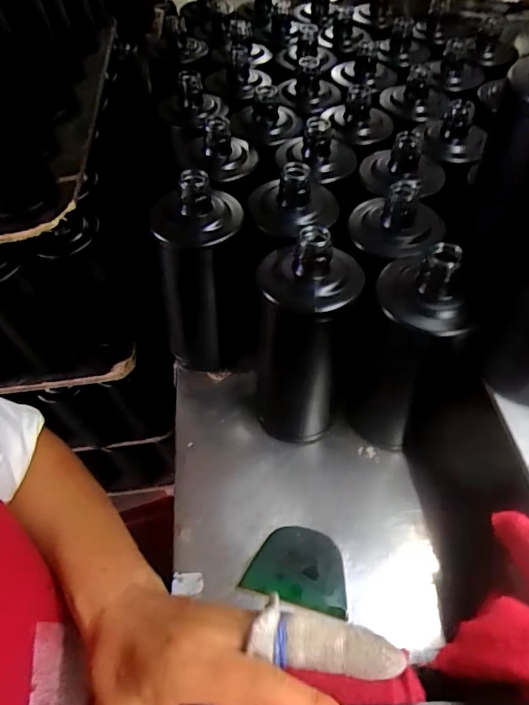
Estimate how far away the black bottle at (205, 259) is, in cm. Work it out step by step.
Edges: (191, 169), (211, 373)
True size ~ 19.3 cm
Apparent size = sqrt((211 - 191)**2 + (373 - 169)**2) = 205 px
Focal length ~ 460 px
Depth = focal length * true size / apparent size = 460 * 19.3 / 205 = 43.3 cm
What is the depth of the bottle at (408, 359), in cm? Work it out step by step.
Edges: (440, 242), (395, 451)
True size ~ 17.3 cm
Apparent size = sqrt((440 - 395)**2 + (451 - 242)**2) = 214 px
Depth = focal length * true size / apparent size = 460 * 17.3 / 214 = 37.2 cm
